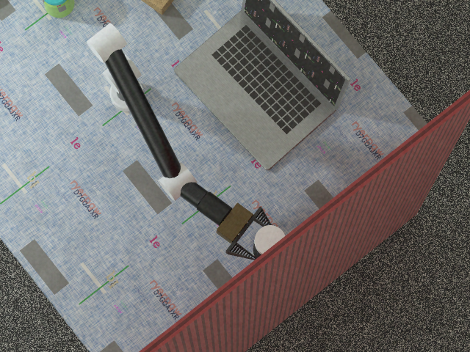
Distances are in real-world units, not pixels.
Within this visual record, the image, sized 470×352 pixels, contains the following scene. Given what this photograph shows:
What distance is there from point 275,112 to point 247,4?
0.862 ft

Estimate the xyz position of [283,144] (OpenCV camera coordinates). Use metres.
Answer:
(0.113, -0.073, 3.857)

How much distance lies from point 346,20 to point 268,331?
3.109ft

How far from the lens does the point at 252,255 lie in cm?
365.0

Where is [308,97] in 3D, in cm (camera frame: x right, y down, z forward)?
(17.4, -18.5, 388.1)

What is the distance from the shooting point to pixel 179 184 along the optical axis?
12.028ft

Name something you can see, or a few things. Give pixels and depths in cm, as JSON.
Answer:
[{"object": "laptop", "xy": [265, 81], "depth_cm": 389.0}]

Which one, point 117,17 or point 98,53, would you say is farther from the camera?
point 117,17

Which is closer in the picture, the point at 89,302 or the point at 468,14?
the point at 89,302

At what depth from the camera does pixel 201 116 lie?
3.884 m

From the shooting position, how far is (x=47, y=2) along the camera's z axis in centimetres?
384.4

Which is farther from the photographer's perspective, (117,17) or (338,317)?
(338,317)

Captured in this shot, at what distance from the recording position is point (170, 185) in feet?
12.016

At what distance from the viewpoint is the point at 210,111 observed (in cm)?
388.3

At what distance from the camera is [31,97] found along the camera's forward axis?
153.32 inches

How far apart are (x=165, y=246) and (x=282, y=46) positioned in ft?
1.792

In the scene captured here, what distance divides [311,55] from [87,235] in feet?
2.184

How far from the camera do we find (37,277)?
380.1 cm
